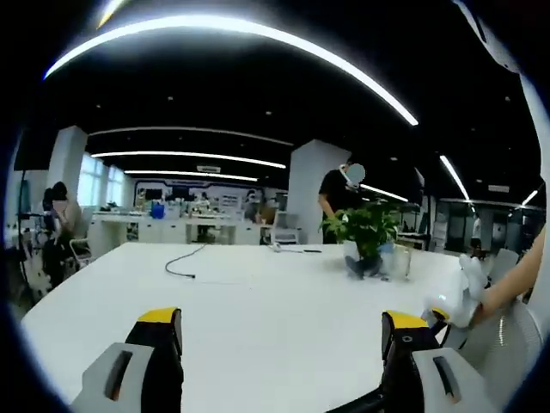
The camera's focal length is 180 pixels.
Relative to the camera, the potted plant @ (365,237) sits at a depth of 758 mm.
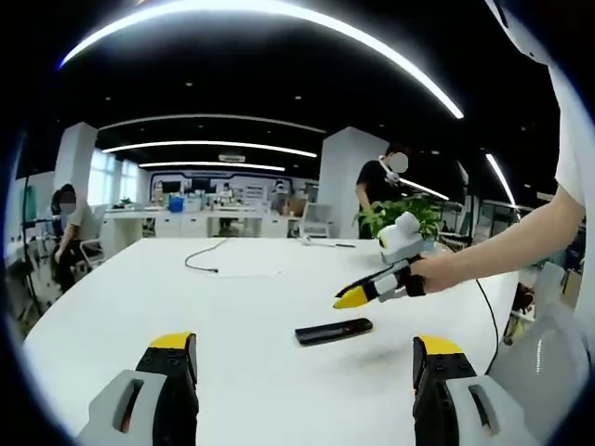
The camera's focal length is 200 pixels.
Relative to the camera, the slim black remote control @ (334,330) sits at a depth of 327 mm.
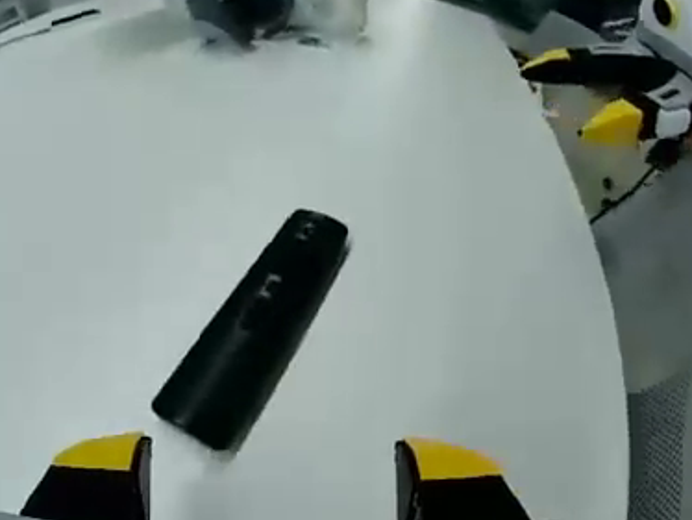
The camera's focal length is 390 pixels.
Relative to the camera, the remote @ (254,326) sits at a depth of 183 mm.
